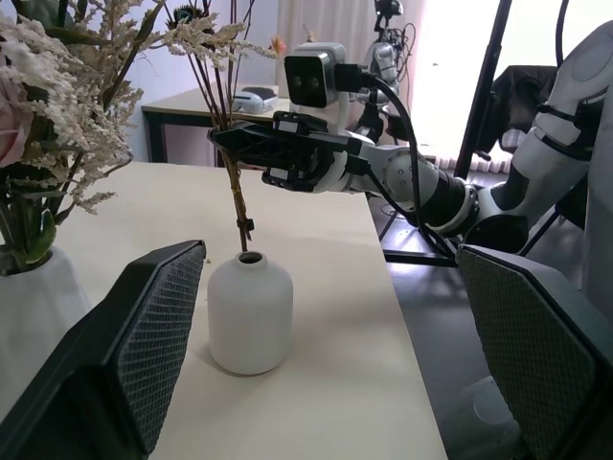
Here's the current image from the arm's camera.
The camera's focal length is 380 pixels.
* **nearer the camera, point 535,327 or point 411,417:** Point 535,327.
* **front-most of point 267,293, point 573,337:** Point 573,337.
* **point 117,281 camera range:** 72mm.
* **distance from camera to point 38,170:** 156mm.
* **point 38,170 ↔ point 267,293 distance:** 182mm.
